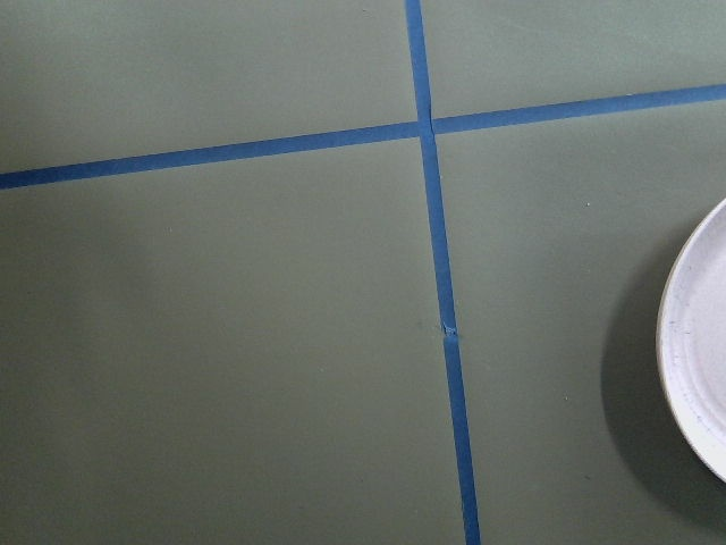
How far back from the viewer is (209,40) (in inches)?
13.34

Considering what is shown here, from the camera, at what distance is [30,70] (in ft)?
1.12

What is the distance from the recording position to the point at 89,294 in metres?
0.35

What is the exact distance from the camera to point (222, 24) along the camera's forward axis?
0.34 meters

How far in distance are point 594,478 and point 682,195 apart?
0.640ft

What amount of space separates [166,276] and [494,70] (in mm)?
251

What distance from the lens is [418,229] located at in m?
0.34

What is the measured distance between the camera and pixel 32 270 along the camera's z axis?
34.7 cm

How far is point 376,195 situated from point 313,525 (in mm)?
224

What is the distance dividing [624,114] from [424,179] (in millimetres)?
135

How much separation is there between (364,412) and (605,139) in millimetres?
237

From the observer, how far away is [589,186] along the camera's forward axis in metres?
0.34

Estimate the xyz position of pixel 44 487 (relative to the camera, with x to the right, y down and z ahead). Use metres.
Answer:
(-0.215, 0.143, 0.355)

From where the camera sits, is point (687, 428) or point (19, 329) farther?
point (19, 329)

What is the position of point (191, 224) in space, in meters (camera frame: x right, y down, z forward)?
(-0.113, -0.034, 0.345)

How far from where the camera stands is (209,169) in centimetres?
34.3

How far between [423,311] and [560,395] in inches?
4.21

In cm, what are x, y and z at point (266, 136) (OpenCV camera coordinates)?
(-6.3, -9.0, 34.2)

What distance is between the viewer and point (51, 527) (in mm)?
356

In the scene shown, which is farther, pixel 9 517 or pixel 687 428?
pixel 9 517
